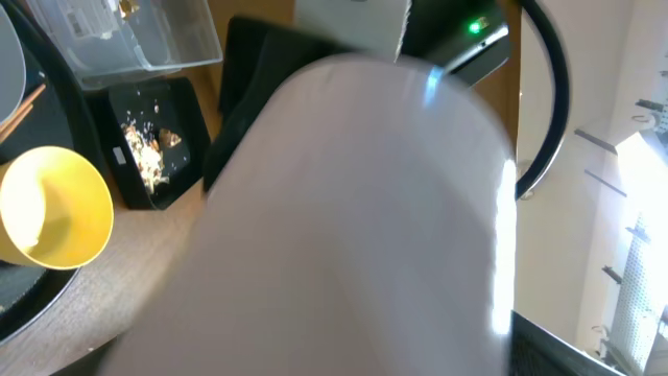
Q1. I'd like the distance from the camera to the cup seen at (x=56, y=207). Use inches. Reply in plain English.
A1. Roughly 14.3 inches.

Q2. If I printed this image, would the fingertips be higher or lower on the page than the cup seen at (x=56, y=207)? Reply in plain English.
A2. The fingertips are lower in the image.

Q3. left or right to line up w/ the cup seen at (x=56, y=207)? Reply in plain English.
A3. The answer is left.

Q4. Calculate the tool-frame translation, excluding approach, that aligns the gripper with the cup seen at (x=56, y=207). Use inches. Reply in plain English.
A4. Move 11.8 inches to the left and 4.2 inches down.

